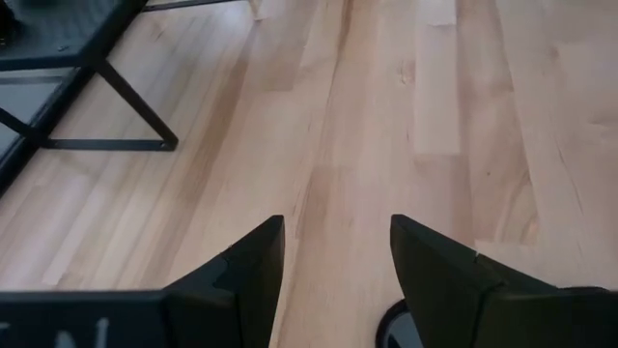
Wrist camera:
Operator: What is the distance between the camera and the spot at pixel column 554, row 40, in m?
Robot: 0.325
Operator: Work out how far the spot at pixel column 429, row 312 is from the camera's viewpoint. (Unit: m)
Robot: 0.079
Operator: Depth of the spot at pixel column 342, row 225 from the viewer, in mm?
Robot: 268
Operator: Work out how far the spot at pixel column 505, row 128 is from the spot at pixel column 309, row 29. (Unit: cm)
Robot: 27.8
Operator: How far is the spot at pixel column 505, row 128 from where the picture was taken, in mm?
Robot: 284
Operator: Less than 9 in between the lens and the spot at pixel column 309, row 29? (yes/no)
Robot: No.
